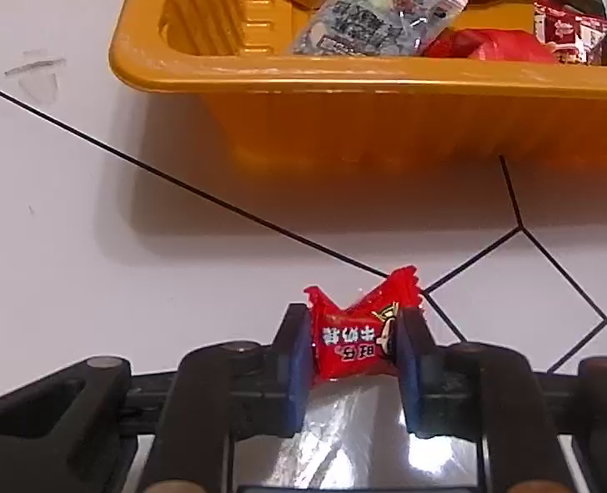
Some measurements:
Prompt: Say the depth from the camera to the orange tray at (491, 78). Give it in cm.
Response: 15.0 centimetres

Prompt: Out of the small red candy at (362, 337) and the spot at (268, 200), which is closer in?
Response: The small red candy at (362, 337)

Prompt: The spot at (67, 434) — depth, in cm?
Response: 7.6 centimetres

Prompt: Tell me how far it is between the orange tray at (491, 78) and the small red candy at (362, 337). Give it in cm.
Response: 7.3 centimetres

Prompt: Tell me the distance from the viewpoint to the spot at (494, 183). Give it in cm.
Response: 21.9 centimetres

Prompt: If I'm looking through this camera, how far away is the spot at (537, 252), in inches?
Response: 8.0 inches

